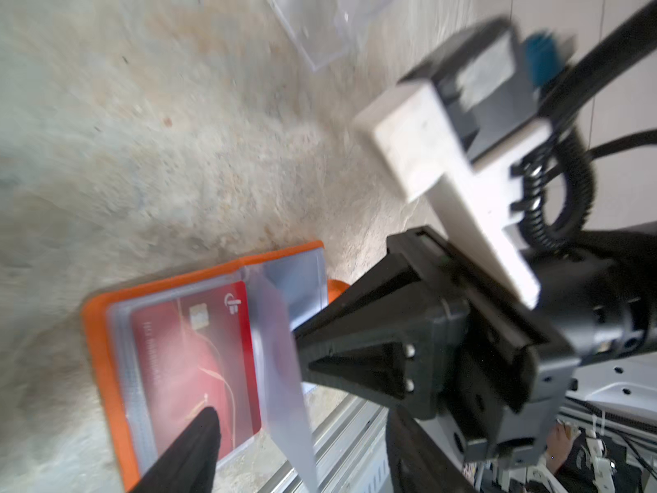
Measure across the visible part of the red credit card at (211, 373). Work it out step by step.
True size ≈ 5.5 cm
Endpoints: (143, 387), (254, 365)
Size in pixels = √((254 - 143)² + (387 - 365)²) = 113 px
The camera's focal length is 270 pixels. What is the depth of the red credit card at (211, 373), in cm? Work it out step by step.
Distance = focal length · true size / size in pixels = 270 · 5.5 / 113 = 13.1 cm
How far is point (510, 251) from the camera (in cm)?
9.8
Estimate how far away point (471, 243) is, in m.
0.11
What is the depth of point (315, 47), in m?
0.20
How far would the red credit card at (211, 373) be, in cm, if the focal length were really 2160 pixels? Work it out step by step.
Distance = focal length · true size / size in pixels = 2160 · 5.5 / 113 = 105.1 cm
